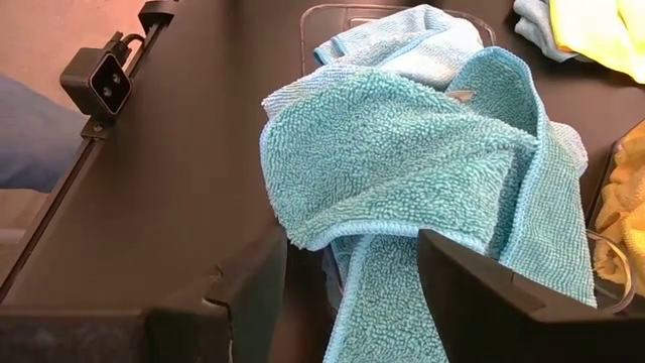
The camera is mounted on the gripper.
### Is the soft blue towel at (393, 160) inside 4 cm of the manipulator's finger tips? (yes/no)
no

